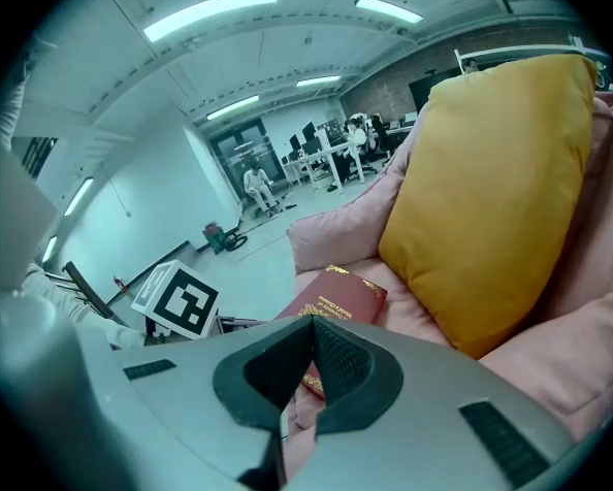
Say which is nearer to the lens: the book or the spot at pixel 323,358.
Pretty sure it's the spot at pixel 323,358.
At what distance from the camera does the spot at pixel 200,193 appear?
I'd estimate 243.8 cm.
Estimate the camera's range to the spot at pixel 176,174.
Its depth is about 218.2 cm.
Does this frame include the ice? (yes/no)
No
